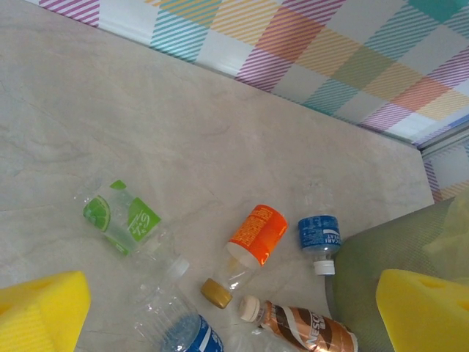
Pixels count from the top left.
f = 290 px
> Would a person facing the camera see the white cap at column 250, row 306 to the left of the green label at column 142, row 218? Answer in JSON.
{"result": "yes"}
> Shooting from very close at one fixed distance, which of the red-and-yellow label at column 259, row 234 or the white cap at column 250, row 306 would need more photos stitched together to cover all of it? Answer in JSON.
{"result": "the red-and-yellow label"}
> Assuming the lens faces north, is the red-and-yellow label at column 259, row 234 west or east of the green label at column 142, row 218? Answer in JSON.
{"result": "east"}
